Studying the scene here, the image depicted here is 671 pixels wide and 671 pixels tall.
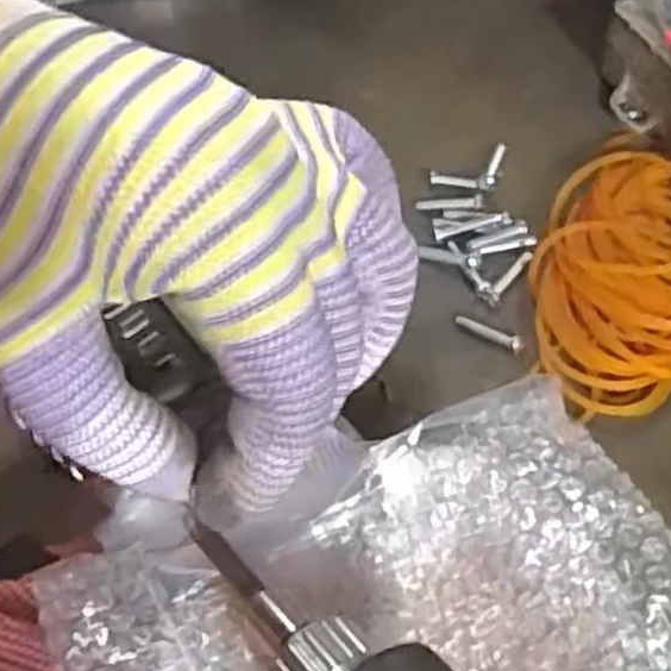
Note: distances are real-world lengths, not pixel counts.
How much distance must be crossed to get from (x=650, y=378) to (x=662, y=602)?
7.6 cm

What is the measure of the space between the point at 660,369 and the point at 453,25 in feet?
0.573

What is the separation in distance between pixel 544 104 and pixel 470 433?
0.158 metres

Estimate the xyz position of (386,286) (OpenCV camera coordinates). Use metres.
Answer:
(0.013, -0.012, 0.236)

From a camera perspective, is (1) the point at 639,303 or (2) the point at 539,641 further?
(1) the point at 639,303

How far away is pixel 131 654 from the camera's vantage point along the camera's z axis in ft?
0.758

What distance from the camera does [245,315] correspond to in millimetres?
190

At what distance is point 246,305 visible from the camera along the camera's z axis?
19.0 centimetres

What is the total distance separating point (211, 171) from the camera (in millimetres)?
187

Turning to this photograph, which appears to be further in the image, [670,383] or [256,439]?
[670,383]

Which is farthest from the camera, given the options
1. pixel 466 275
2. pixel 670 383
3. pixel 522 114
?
pixel 522 114

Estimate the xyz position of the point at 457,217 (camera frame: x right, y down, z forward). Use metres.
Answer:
(0.042, -0.040, 0.322)

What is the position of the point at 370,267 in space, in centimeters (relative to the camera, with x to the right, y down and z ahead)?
(0.9, -1.6, 23.3)

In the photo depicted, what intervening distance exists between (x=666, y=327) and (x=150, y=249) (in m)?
0.165

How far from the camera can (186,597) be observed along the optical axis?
236 millimetres

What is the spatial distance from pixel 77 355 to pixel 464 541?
104 millimetres

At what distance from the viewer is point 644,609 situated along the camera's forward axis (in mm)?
224

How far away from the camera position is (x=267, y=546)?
24.6cm

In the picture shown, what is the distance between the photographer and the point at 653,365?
276 millimetres

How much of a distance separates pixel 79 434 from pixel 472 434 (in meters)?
0.094

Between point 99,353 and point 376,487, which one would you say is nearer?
point 99,353

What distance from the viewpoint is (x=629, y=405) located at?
0.274 metres

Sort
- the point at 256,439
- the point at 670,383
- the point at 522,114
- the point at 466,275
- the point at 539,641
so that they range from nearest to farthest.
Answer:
the point at 256,439, the point at 539,641, the point at 670,383, the point at 466,275, the point at 522,114
